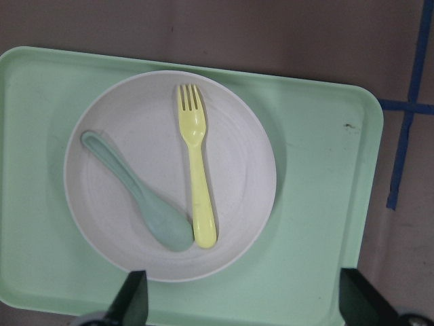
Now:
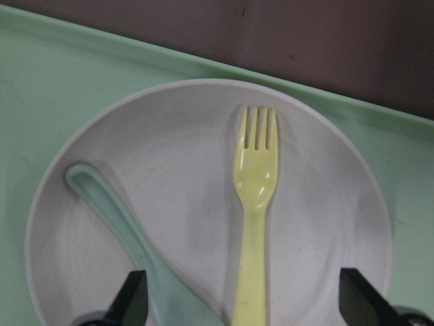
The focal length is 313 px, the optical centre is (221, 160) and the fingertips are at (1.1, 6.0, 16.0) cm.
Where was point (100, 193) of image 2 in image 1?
[103, 149]
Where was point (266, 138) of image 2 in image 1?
[194, 103]
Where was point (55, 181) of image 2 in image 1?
[76, 143]
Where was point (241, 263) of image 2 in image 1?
[192, 180]
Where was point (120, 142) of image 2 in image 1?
[110, 116]
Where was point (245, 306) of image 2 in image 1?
[198, 206]
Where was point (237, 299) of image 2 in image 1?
[193, 203]
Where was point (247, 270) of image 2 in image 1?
[196, 184]
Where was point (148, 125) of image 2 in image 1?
[125, 104]
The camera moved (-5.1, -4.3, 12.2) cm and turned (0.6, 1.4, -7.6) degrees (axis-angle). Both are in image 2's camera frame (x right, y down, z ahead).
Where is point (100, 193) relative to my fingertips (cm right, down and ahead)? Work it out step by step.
Same point in image 1: (103, 149)
Lens distortion: small
Corrected for the turn = (103, 149) rotated by (-0.6, -1.4, 7.6) degrees = (97, 136)
Disparity in y = 136 - 193 = -57 px
Pixels from centre = 136 - 160 = -24 px
Depth = (focal length × move down - pixels from centre × move ahead) / disparity = (313 × (-4.3) - (-24) × 12.2) / (-57) = (-1345.9 - (-292.8)) / (-57) = -1053.1 / (-57) = 18.5 cm
Right of the camera = (x - centre x) × depth / focal length = (100 - 221) × 18.5 / 313 = -7.2 cm
Down from the camera = (y - centre y) × depth / focal length = (193 - 160) × 18.5 / 313 = 2.0 cm
Offset = (right, down, depth) - fingertips = (-7.2, 2.0, 18.5) - (1.1, 6.0, 16.0) = (-8.3, -4.0, 2.5) cm
If I closed now, would that point be between the fingertips? no
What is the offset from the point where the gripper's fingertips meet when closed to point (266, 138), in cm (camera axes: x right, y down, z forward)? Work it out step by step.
Same point in image 1: (194, 103)
Lens distortion: small
Corrected for the turn = (194, 103) rotated by (-0.6, -1.4, 7.6) degrees = (194, 103)
Disparity in x = 194 - 266 = -72 px
Pixels from centre = 194 - 221 = -27 px
Depth = (focal length × move right - pixels from centre × move ahead) / disparity = (313 × (-5.1) - (-27) × 12.2) / (-72) = (-1596.3 - (-329.4)) / (-72) = -1266.9 / (-72) = 17.6 cm
Right of the camera = (x - centre x) × depth / focal length = (266 - 221) × 17.6 / 313 = 2.5 cm
Down from the camera = (y - centre y) × depth / focal length = (138 - 160) × 17.6 / 313 = -1.2 cm
Offset = (right, down, depth) - fingertips = (2.5, -1.2, 17.6) - (1.1, 6.0, 16.0) = (1.4, -7.2, 1.6) cm
If I closed now, would that point be between the fingertips? no
